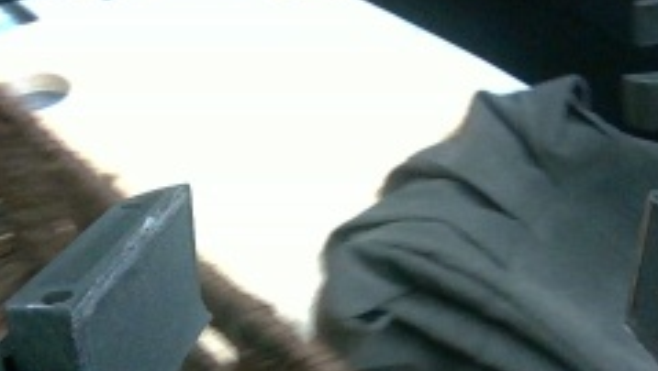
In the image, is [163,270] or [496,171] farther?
[496,171]

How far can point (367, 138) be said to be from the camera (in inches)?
16.60

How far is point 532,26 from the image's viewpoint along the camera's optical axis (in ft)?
4.19

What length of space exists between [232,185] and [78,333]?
0.31m

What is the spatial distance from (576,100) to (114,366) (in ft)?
1.17

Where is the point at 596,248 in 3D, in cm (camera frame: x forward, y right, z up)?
(32.1, 14.7, -3.5)

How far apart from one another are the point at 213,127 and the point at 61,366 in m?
0.35

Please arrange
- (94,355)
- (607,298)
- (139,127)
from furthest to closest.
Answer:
(139,127), (607,298), (94,355)

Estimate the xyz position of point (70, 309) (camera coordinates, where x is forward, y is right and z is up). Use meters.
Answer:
(0.066, -0.028, -0.014)

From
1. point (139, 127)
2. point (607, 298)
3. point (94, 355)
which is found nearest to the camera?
point (94, 355)

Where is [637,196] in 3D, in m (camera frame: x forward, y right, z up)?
(0.340, 0.181, -0.006)

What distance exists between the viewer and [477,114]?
381 millimetres

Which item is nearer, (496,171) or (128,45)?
(496,171)

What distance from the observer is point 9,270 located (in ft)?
0.97

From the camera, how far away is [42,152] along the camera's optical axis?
0.21 m

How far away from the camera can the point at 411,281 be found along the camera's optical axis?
0.25 metres

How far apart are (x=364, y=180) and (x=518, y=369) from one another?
0.591 ft

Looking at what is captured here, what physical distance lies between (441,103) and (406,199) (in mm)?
166

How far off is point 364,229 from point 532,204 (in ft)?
0.33

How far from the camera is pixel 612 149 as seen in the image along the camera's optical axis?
0.35 m

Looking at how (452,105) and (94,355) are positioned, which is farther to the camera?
(452,105)

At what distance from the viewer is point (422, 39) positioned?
20.99 inches

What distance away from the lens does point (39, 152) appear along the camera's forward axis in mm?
214
